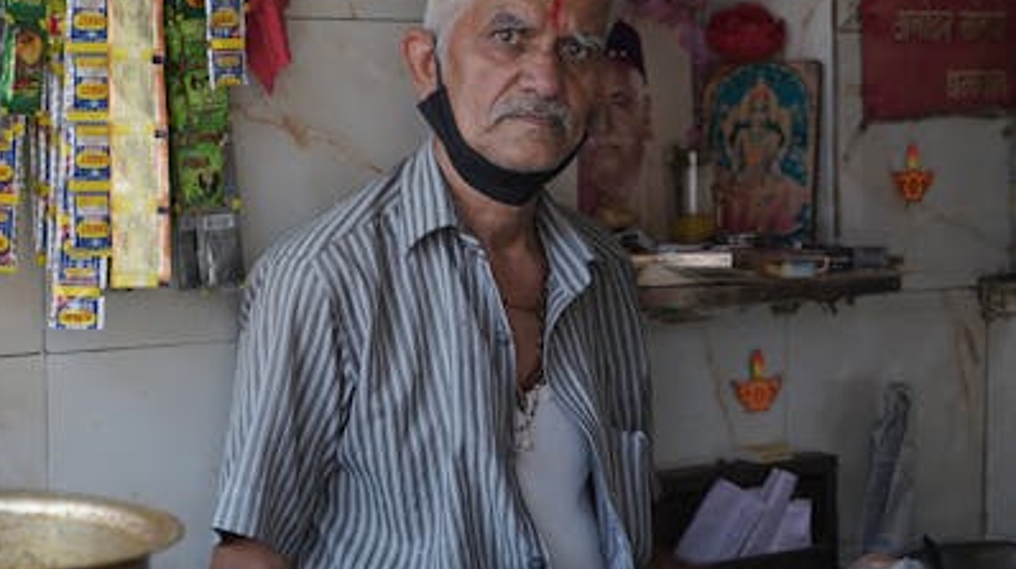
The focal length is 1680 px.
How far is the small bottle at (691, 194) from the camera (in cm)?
331.1
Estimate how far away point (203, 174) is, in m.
2.53
